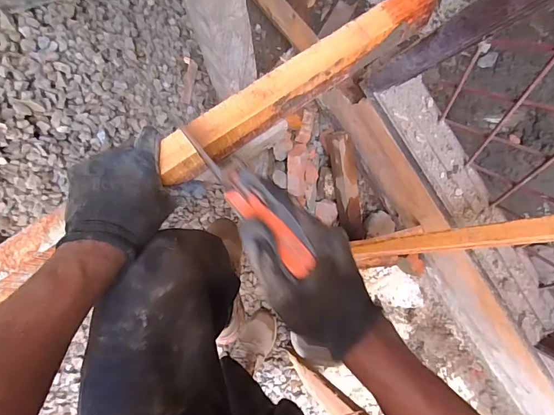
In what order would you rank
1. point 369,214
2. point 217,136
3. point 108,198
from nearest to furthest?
point 108,198, point 217,136, point 369,214

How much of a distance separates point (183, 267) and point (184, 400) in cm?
13.0

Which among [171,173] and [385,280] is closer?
[171,173]

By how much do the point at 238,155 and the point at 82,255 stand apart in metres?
0.22

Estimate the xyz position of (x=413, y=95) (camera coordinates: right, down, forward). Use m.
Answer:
(0.297, -0.244, 0.819)

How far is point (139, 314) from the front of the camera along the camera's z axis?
0.38m

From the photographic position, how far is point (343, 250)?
0.30 m

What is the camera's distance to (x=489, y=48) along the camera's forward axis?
1.23 metres

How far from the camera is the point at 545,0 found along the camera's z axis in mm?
389

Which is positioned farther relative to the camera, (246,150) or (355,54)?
(246,150)

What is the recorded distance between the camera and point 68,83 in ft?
2.94

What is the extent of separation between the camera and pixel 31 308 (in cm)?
28.6

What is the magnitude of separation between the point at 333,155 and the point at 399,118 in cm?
29.3

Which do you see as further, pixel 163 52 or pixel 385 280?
pixel 385 280

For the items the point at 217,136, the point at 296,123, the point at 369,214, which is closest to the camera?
the point at 217,136

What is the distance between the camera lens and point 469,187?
86.4 centimetres

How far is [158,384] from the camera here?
36.5cm

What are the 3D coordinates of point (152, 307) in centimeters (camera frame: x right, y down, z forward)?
(-12.3, 9.8, 37.9)

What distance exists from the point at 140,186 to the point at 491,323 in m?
1.08

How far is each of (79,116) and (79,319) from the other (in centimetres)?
75.9

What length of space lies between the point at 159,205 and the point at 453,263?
0.92m

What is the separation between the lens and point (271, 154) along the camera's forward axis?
3.847ft

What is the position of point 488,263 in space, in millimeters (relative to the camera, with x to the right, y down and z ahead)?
(499, 132, 902)
